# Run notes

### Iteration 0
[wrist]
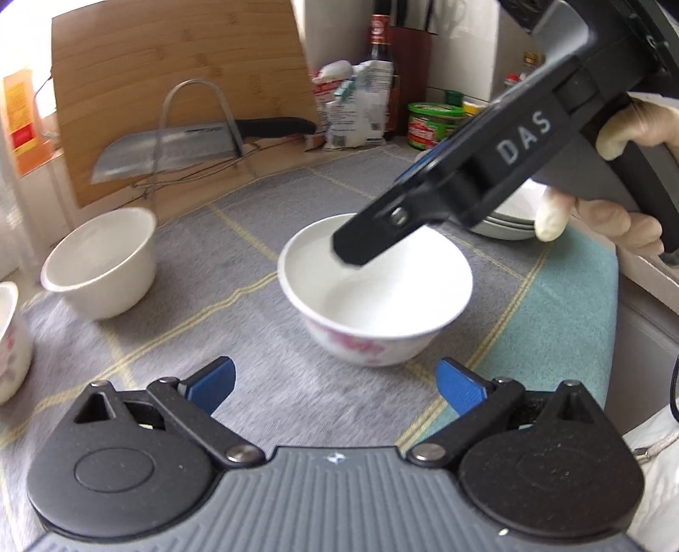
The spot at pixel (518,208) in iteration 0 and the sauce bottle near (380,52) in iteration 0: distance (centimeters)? 35.6 cm
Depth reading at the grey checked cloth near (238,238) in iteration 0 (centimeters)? 29.0 cm

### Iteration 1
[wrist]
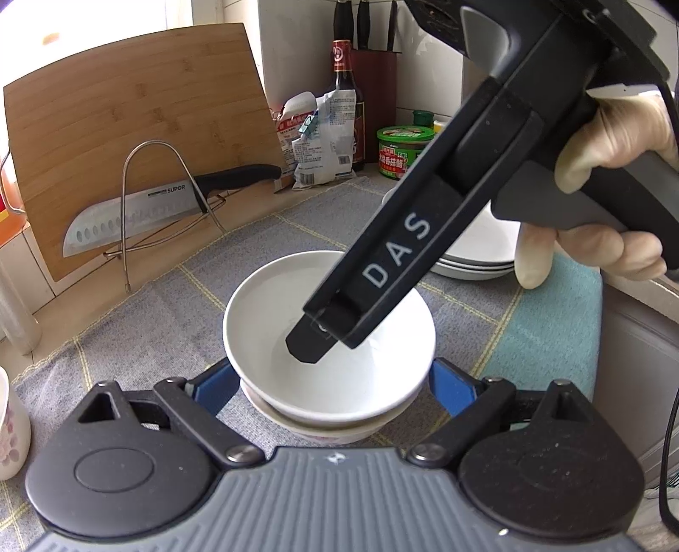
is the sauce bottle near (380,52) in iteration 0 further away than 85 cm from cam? no
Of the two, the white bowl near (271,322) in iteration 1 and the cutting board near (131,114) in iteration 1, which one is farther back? the cutting board
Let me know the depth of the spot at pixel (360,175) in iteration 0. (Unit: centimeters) 40.5 cm
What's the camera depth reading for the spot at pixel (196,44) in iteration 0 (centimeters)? 27.4 cm
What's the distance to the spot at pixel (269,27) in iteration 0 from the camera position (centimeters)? 32.7 cm
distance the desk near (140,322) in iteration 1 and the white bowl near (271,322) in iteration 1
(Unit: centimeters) 18.8 cm
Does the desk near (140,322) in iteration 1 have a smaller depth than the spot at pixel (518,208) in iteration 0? yes
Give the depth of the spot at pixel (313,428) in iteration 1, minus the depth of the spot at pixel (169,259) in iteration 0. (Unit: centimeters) -14.3 cm
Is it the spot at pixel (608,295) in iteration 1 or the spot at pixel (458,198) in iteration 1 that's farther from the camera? the spot at pixel (608,295) in iteration 1
